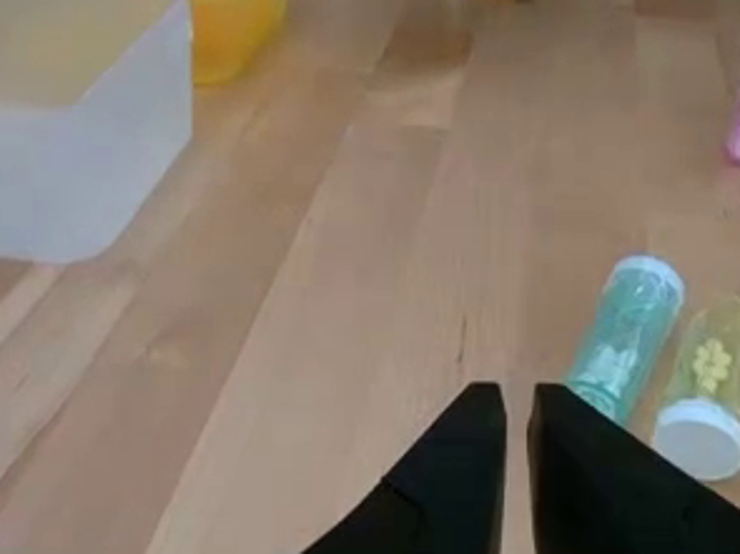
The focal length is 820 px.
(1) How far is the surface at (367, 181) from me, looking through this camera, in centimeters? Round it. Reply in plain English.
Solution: In this image, the depth of the surface at (367, 181) is roughly 37 cm.
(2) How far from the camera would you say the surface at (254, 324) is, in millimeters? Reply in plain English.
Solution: The estimated depth of the surface at (254, 324) from the camera is 303 mm.
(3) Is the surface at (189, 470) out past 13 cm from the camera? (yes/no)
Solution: Yes
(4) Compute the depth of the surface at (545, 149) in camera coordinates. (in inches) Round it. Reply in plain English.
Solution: Measured from the camera, the surface at (545, 149) is 15 in away.
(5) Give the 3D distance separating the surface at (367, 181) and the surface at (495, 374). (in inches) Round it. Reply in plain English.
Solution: The Euclidean distance from the surface at (367, 181) to the surface at (495, 374) measures 5 in.
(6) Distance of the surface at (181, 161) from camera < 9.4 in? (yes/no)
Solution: No
